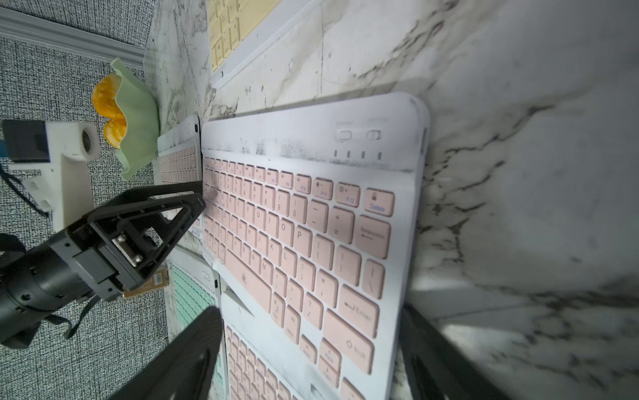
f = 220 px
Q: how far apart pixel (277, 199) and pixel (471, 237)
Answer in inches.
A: 4.3
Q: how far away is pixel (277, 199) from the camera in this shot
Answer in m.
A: 0.152
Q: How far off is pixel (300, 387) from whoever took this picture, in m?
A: 0.146
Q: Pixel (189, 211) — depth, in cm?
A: 20.4
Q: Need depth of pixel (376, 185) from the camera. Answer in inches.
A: 3.8
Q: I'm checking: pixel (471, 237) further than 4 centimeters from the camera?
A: Yes
